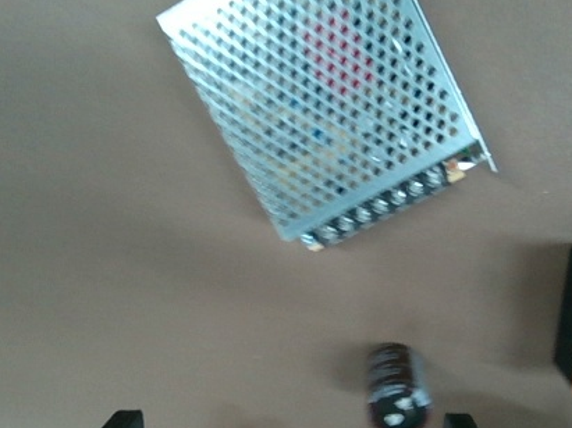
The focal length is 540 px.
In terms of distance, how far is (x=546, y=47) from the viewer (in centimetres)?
24.7

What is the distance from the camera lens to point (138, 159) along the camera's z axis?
28.7cm

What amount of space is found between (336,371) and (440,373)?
0.058 metres

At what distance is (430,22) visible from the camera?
25.2 centimetres

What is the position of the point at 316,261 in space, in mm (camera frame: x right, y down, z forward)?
(16, 26, 285)

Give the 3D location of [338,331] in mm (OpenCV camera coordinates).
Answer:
(29, 65, 292)

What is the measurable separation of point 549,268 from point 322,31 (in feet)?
0.542

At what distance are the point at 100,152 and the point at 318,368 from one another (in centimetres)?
16.5

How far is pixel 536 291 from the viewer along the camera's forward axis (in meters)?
0.272

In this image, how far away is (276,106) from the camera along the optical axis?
23.3 centimetres

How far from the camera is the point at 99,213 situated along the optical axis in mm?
297

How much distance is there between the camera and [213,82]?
0.235m

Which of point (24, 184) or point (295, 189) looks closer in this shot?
point (295, 189)

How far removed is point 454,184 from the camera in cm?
26.6

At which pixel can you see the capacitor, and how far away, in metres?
(397, 389), 0.246 metres

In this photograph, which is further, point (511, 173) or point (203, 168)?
point (203, 168)

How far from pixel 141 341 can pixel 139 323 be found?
0.011m

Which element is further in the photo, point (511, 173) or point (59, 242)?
point (59, 242)
